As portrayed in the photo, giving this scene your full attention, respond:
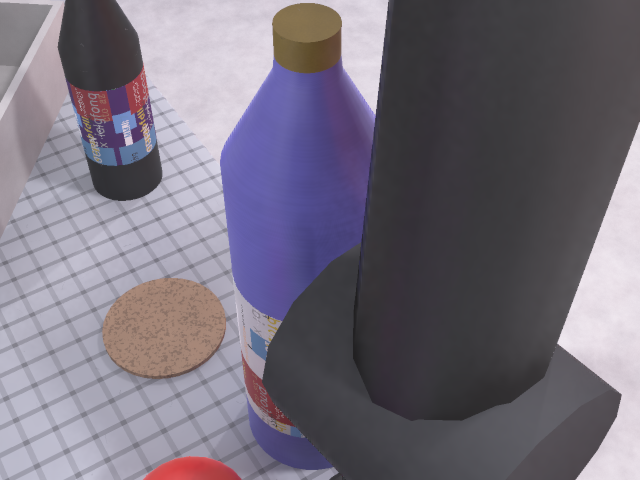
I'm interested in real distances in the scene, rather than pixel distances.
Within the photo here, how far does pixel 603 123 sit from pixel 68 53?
50.1 cm

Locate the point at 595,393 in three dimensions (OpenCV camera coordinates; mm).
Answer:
(103, 58, 336)

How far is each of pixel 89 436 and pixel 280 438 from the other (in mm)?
135

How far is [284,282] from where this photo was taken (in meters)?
0.447

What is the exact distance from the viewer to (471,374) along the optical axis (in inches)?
12.15

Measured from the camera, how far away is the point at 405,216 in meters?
0.275

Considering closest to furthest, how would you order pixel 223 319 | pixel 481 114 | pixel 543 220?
1. pixel 481 114
2. pixel 543 220
3. pixel 223 319

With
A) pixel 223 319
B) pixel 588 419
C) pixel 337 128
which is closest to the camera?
pixel 588 419

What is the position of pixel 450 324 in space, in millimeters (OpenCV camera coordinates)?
(43, 28, 294)

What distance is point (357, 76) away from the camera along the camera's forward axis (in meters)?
2.024

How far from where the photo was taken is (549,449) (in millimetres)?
332

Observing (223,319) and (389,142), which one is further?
(223,319)

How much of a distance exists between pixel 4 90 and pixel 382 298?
2.135 feet

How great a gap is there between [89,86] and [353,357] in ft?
1.305

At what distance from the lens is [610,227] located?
1.702m

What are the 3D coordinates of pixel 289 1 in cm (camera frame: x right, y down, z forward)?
(-7.6, -59.5, 223.4)

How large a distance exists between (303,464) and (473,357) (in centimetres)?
30.2

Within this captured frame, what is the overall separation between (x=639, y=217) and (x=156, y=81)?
107.2 centimetres

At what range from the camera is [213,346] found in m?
0.646

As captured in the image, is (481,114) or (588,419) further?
(588,419)

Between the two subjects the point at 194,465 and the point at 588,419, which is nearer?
the point at 588,419

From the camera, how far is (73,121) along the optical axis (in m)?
0.824

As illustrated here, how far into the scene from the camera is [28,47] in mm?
858
